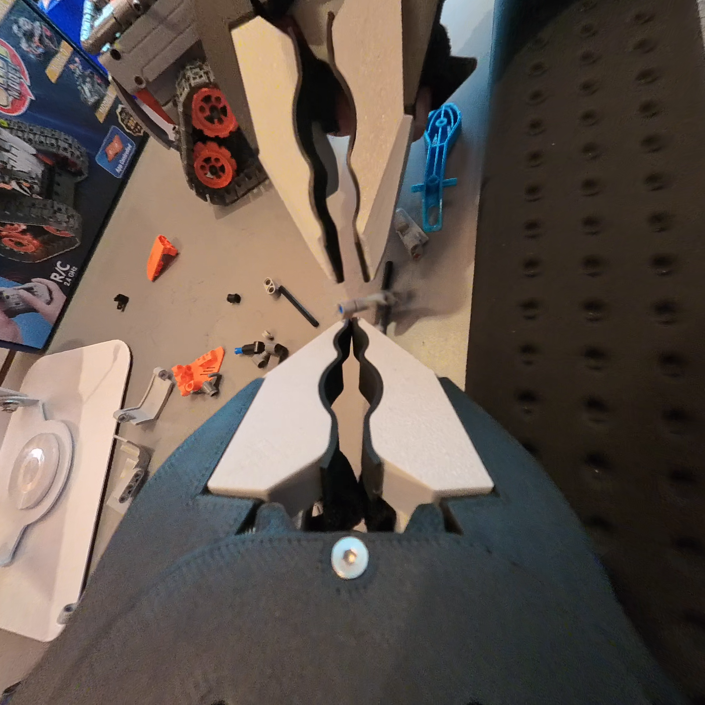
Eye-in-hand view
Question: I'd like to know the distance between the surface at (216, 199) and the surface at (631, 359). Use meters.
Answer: 0.318 m or so.

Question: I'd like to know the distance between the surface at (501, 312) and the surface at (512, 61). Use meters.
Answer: 0.165 m or so.

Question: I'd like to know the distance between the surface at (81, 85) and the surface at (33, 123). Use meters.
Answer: 0.071 m or so.

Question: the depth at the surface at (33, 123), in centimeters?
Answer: The depth is 29.2 cm.

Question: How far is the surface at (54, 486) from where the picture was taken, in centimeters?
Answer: Maybe 24.3 cm.

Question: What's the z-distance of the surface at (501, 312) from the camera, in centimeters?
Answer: The depth is 14.2 cm.

